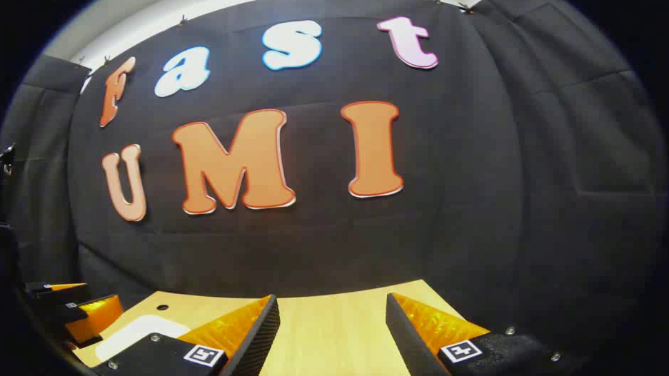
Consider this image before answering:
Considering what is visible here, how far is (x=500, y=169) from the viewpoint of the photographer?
578 mm

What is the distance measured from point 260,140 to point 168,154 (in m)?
0.31

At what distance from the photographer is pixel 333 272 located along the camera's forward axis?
69.5 centimetres

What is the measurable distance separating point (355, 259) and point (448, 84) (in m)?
0.72

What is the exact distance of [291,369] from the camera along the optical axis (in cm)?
33.6

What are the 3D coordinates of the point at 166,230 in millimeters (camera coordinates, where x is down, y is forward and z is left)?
(154, 605, 564)

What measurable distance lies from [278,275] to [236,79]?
0.70 m

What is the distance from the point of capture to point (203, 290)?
2.175ft

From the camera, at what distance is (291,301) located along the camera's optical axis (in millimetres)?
660

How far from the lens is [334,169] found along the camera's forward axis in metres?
0.63

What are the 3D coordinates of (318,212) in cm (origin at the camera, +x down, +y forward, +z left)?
(8.1, 65.0, 4.5)

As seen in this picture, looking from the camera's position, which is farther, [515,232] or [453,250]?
[453,250]

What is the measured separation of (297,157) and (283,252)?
325mm

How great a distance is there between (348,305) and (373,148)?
0.54m

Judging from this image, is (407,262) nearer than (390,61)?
No

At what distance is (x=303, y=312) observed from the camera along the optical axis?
0.59 m

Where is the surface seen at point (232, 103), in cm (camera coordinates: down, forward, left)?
(-27.8, 56.5, 28.6)

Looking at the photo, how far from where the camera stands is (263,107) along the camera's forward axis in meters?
0.58

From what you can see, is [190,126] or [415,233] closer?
[190,126]

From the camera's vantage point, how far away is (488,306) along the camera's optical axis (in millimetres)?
596

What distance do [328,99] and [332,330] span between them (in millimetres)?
707
